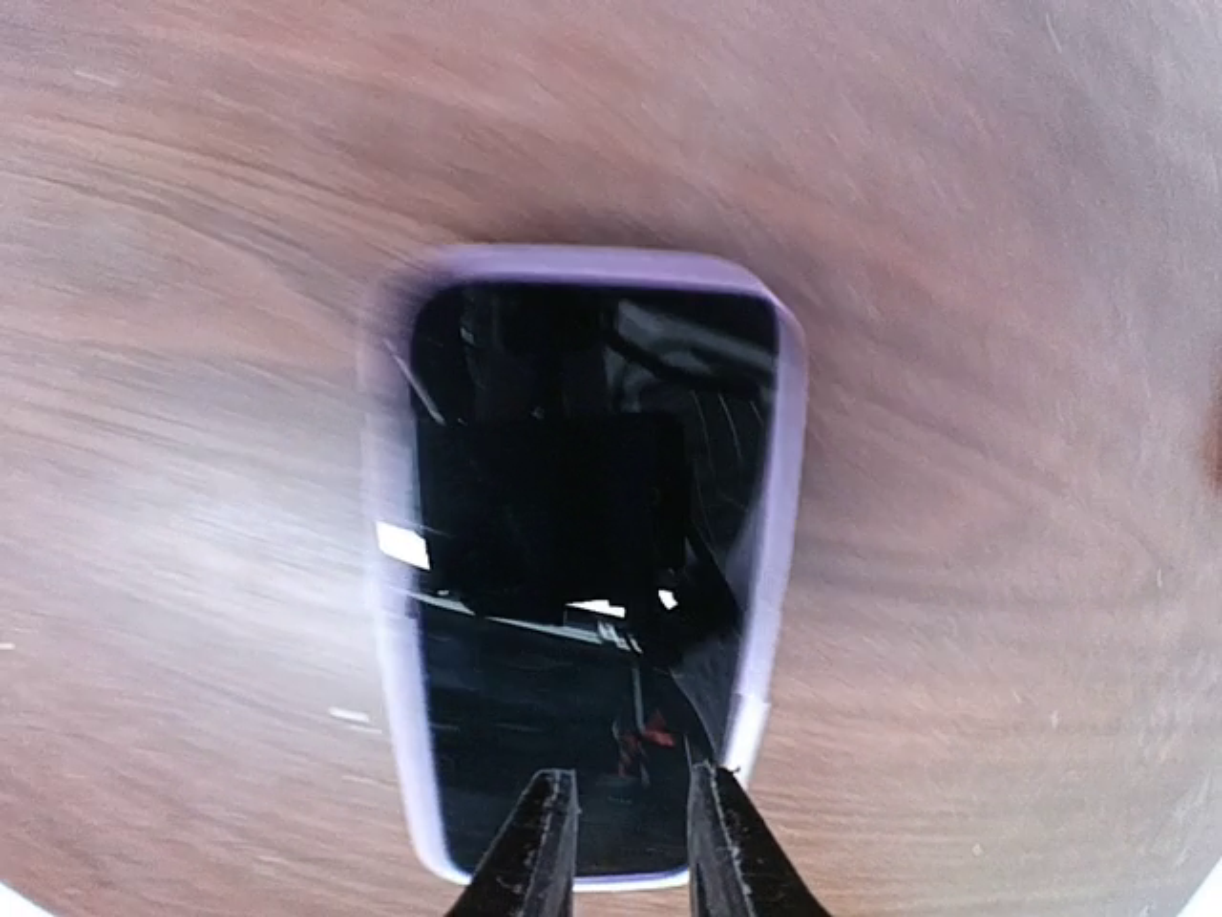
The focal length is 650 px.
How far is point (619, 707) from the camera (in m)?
0.135
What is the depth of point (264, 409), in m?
0.123
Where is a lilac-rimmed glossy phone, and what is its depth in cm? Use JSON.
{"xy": [587, 415], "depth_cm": 12.3}
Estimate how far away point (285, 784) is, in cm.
14.3
